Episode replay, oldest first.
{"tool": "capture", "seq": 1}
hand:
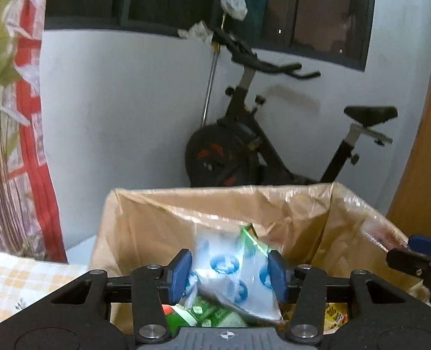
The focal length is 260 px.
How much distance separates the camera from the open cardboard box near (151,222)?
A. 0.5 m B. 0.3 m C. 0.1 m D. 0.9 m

B. 0.3 m

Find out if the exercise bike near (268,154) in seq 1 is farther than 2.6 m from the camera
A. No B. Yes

A. No

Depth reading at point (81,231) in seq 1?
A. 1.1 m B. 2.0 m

A. 1.1 m

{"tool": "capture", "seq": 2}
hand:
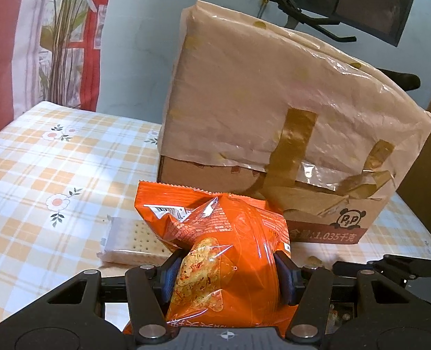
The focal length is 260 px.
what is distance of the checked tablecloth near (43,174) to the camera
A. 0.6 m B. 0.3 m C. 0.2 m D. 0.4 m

B. 0.3 m

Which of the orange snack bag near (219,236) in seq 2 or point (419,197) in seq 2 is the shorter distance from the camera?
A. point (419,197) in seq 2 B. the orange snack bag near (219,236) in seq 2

B. the orange snack bag near (219,236) in seq 2

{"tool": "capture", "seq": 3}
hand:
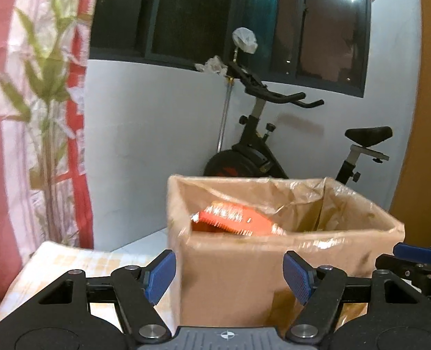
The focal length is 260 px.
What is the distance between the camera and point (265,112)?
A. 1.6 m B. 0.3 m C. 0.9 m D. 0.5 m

A. 1.6 m

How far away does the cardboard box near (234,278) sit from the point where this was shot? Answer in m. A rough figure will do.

0.2 m

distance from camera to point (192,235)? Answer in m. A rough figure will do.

0.2 m

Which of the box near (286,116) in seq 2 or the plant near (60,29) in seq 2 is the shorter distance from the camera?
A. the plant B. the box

B. the box

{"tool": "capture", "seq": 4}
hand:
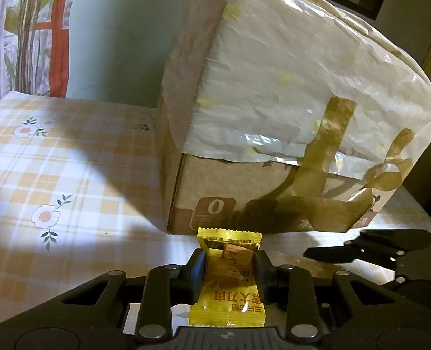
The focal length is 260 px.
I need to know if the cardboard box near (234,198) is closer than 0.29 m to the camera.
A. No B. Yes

B. Yes

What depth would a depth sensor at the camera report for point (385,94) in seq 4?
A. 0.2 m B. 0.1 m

A. 0.2 m

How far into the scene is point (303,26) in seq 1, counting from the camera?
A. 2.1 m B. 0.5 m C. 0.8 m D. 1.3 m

D. 1.3 m

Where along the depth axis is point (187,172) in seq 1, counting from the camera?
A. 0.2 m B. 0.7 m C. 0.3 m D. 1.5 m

D. 1.5 m

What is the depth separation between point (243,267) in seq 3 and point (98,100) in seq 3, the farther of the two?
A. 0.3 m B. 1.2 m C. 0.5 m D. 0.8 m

D. 0.8 m

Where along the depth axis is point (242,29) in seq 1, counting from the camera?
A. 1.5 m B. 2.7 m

A. 1.5 m

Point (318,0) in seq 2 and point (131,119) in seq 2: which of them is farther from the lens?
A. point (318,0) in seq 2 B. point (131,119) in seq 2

A. point (318,0) in seq 2

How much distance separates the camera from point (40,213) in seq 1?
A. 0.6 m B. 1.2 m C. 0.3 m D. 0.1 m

A. 0.6 m

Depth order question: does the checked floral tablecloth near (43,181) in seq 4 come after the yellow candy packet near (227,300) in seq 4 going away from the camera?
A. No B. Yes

B. Yes

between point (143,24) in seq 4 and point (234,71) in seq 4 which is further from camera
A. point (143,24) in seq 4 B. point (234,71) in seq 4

A. point (143,24) in seq 4

